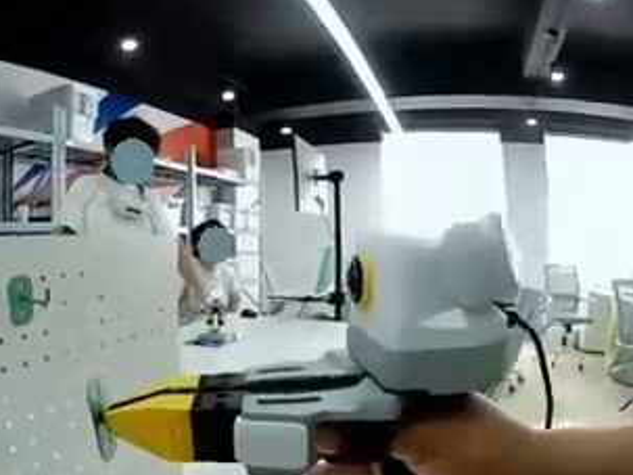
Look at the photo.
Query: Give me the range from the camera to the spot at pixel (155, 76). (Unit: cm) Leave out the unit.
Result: 394.7
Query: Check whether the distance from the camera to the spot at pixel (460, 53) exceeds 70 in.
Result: yep
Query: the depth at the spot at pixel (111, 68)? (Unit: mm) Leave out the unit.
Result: 3469
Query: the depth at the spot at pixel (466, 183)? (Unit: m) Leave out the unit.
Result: 5.686
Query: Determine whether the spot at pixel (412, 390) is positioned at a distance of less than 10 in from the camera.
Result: yep
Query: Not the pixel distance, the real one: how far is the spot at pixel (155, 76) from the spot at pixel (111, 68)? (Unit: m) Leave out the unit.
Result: 0.538
